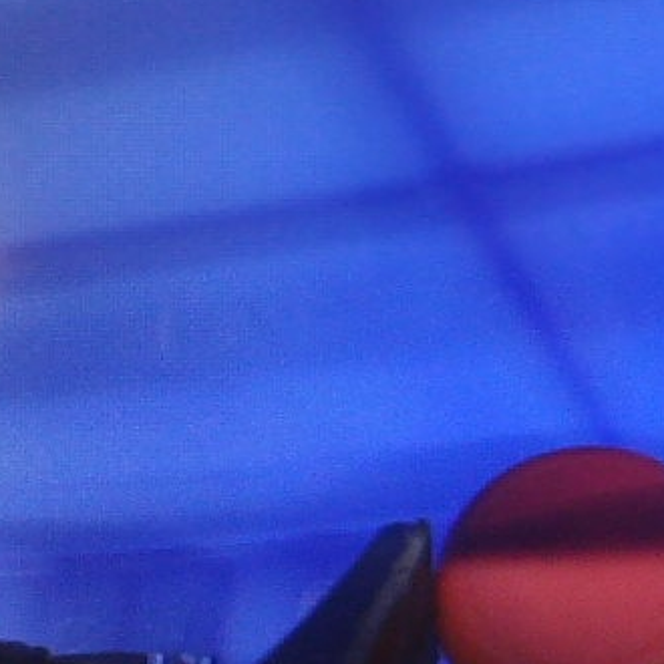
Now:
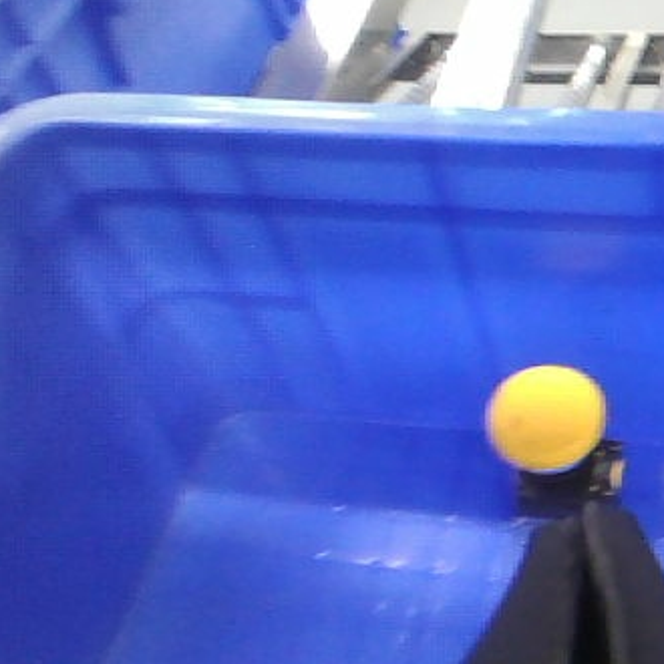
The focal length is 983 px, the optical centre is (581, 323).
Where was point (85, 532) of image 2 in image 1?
out of view
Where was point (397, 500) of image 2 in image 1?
out of view
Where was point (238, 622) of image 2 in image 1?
out of view
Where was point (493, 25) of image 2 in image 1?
out of view
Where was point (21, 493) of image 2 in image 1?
out of view
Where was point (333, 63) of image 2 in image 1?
out of view
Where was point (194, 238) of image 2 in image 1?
out of view
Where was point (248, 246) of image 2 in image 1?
out of view
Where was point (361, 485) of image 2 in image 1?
out of view
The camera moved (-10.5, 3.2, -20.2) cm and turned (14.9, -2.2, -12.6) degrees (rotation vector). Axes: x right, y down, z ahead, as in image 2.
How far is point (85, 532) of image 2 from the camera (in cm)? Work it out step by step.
In image 1: out of view, so can't triangulate
Depth ≈ 33.4 cm
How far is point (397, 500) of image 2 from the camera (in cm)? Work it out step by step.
In image 1: out of view, so can't triangulate
Depth ≈ 37.7 cm
